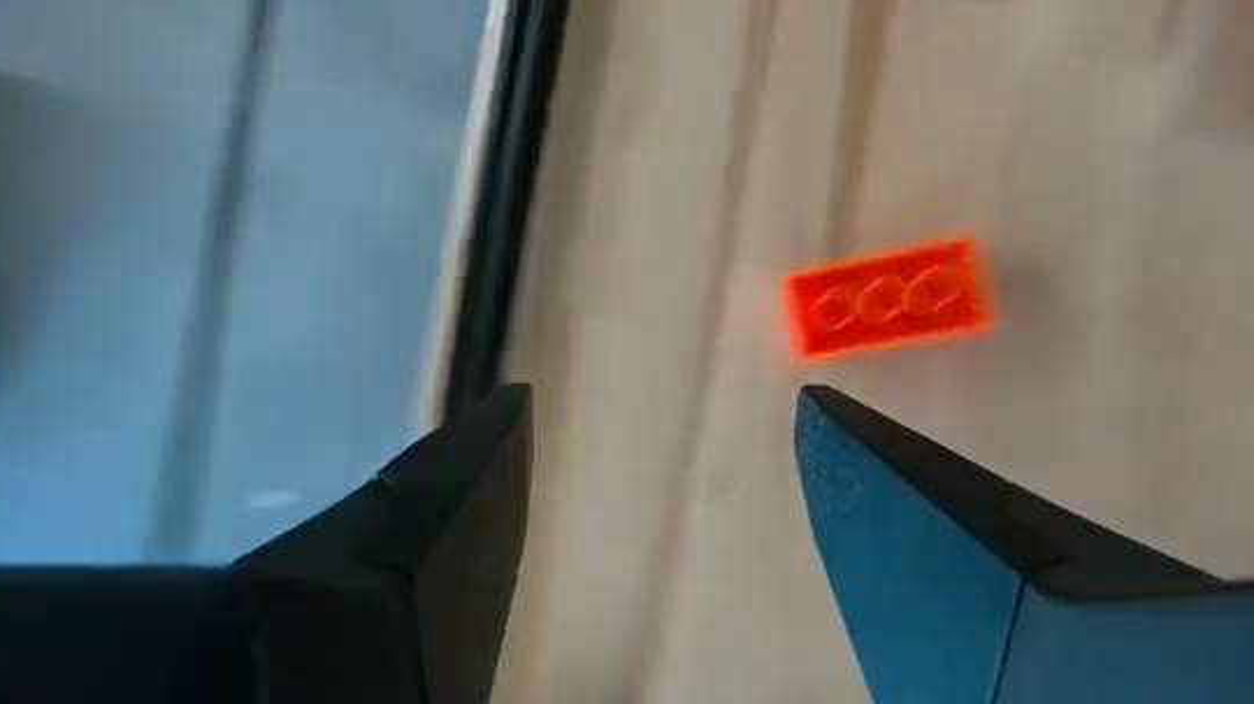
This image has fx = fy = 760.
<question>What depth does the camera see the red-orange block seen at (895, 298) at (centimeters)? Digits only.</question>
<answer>25.6</answer>
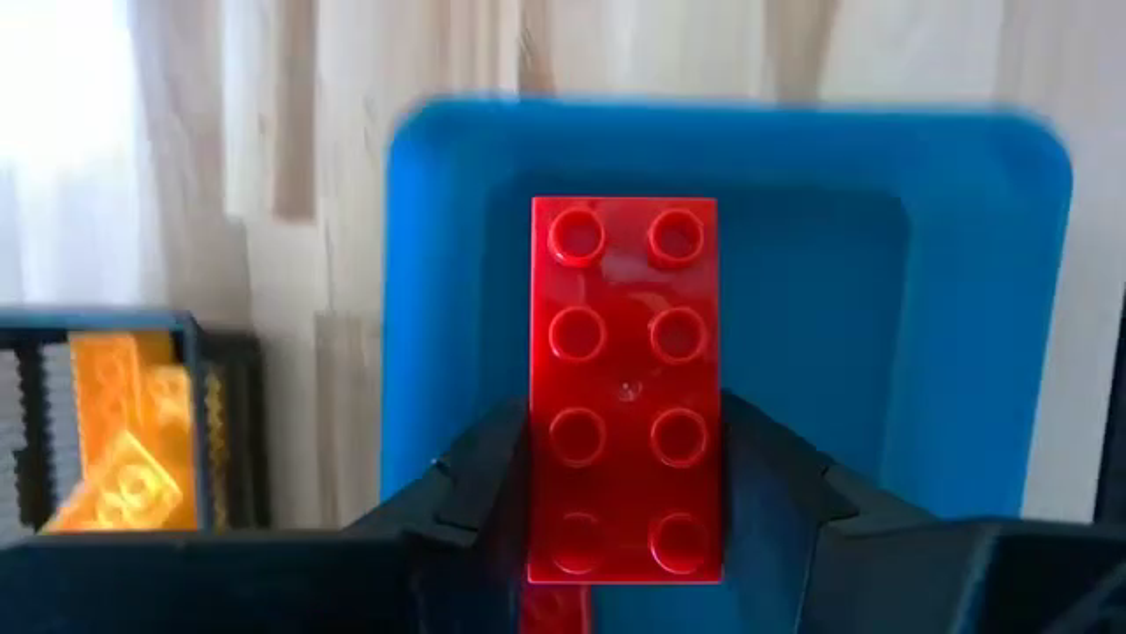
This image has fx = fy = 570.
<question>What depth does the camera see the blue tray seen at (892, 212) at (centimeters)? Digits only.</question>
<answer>21.1</answer>
